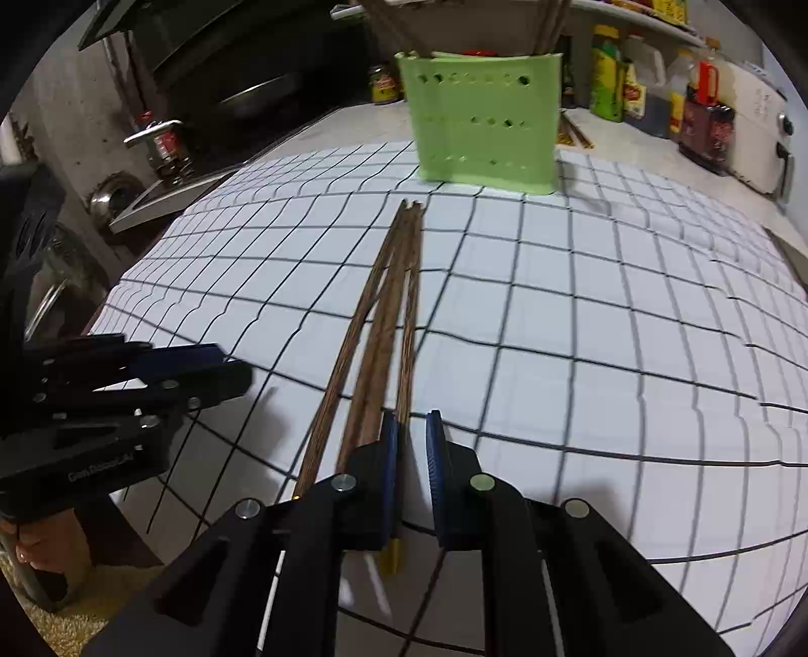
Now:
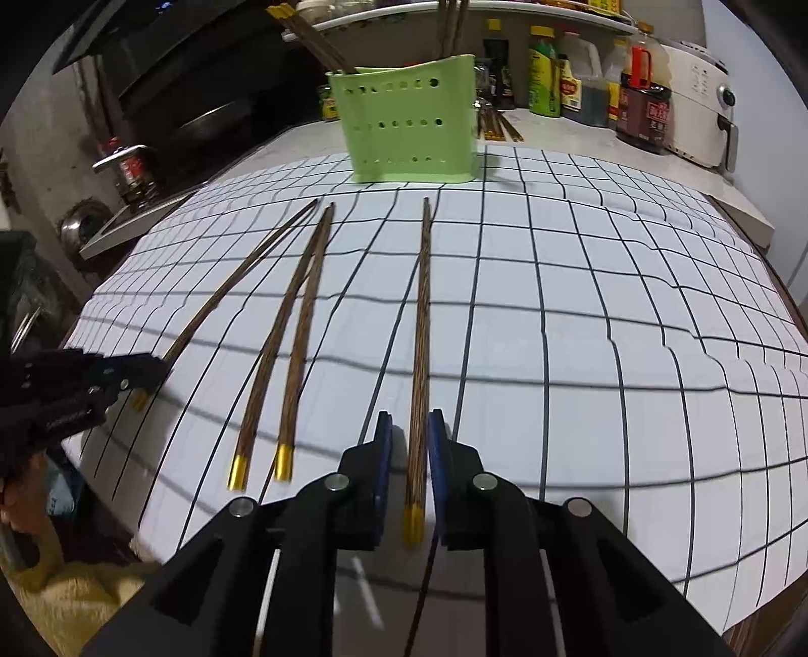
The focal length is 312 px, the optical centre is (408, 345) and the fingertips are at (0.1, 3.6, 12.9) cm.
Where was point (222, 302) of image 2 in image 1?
[274, 315]
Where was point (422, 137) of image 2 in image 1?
[504, 138]
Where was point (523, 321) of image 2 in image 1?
[618, 381]
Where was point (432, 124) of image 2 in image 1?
[516, 126]
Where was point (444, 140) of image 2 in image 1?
[527, 145]
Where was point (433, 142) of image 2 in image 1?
[515, 146]
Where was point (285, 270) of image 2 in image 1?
[350, 284]
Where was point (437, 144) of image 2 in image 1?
[519, 149]
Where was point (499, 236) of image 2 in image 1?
[592, 270]
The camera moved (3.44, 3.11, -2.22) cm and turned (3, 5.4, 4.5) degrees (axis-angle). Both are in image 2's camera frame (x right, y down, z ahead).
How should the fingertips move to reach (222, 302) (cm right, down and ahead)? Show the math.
Match in image 1: (274, 315)
Lens distortion: too large to triangulate
Estimated depth: about 20.9 cm
Right of the camera: about -14.4 cm
Down from the camera: about -3.3 cm
From the fingertips = (right, down, depth) - fingertips = (-14.4, -3.3, 20.9) - (0.1, 3.6, 12.9) = (-14.5, -6.9, 8.0) cm
Between the fingers? no
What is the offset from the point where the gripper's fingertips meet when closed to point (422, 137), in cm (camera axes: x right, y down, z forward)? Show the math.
Match in image 1: (504, 138)
Lens distortion: too large to triangulate
Estimated depth: about 25.2 cm
Right of the camera: about 1.4 cm
Down from the camera: about -20.1 cm
From the fingertips = (right, down, depth) - fingertips = (1.4, -20.1, 25.2) - (0.1, 3.6, 12.9) = (1.3, -23.7, 12.3) cm
Between the fingers? no
